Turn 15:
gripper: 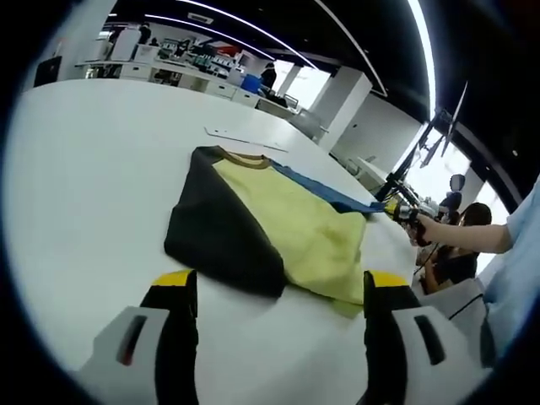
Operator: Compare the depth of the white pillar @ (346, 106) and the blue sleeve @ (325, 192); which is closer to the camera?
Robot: the blue sleeve
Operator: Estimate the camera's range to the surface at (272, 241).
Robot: 22 cm
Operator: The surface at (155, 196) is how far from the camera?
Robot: 19 cm
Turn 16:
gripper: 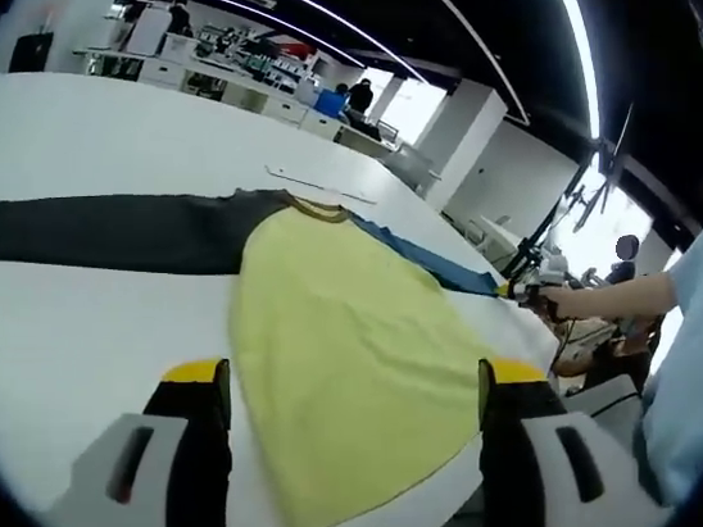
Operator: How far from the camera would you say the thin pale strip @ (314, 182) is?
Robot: 56 cm
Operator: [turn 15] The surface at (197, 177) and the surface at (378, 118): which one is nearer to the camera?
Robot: the surface at (197, 177)
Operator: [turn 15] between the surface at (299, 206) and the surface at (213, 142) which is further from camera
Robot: the surface at (213, 142)
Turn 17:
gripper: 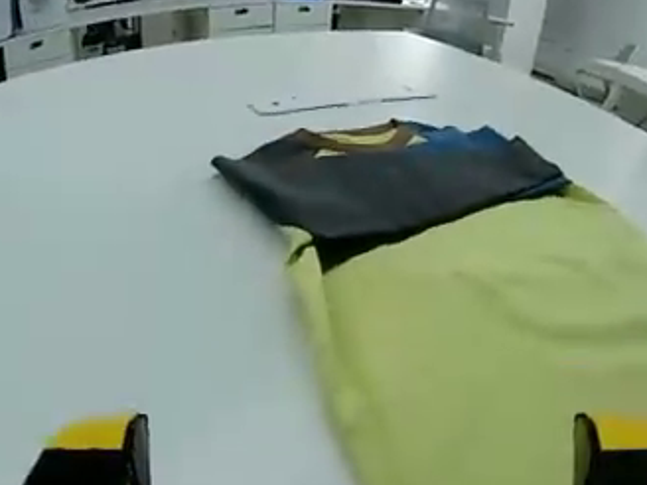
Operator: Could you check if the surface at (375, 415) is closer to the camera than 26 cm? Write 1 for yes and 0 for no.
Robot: 1
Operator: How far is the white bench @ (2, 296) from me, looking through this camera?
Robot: 22 cm
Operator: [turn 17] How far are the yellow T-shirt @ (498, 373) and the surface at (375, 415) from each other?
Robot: 7 cm
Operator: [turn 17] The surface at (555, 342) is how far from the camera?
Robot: 22 cm
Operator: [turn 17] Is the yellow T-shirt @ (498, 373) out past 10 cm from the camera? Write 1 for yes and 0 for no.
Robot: 1
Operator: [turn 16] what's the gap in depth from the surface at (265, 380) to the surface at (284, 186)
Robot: 29 cm
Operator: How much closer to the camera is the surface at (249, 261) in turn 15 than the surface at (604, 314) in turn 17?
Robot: 7 cm
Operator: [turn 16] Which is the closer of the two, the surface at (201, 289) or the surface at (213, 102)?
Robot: the surface at (201, 289)
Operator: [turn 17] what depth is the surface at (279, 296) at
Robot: 25 cm
